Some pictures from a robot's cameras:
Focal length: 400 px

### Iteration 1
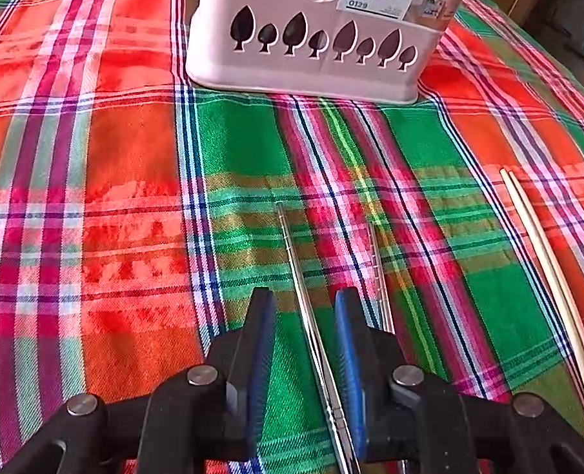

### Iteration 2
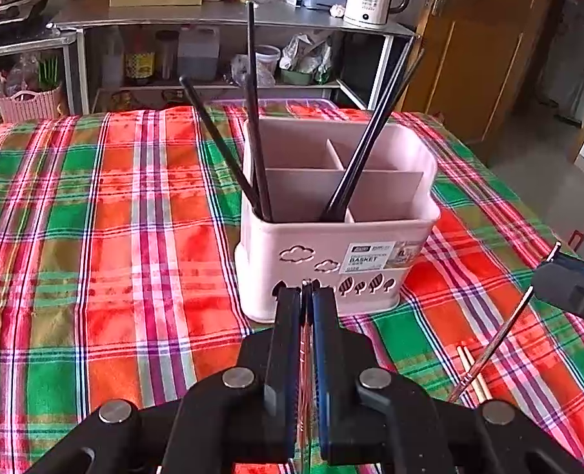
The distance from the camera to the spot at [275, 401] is 7.8 cm.
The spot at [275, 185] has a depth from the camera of 29.2 cm.
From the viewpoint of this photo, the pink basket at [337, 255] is 29.6 cm away.
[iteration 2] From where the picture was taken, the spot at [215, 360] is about 29.5 cm away.
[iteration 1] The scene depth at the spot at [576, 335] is 16.1 cm.
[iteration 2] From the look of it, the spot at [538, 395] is 29.7 cm from the camera.
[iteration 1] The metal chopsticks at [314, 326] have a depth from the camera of 14.2 cm.
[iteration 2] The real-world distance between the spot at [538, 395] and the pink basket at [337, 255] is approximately 23.8 cm.
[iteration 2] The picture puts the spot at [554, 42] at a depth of 264.1 cm.
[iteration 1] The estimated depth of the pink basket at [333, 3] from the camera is 17.2 cm.
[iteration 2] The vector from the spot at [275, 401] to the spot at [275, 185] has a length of 22.5 cm.
